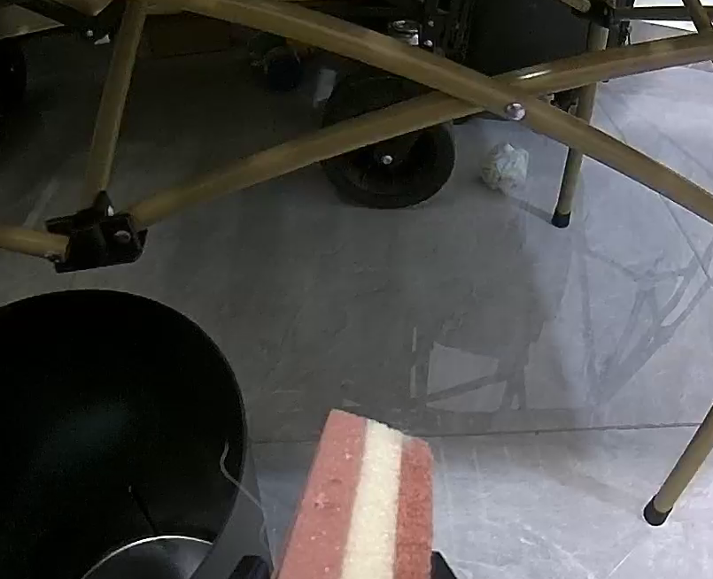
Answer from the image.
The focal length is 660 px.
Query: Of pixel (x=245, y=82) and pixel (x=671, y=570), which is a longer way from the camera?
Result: pixel (x=245, y=82)
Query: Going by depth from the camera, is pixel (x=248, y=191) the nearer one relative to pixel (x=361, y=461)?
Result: no
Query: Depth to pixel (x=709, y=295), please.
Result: 75.2 centimeters
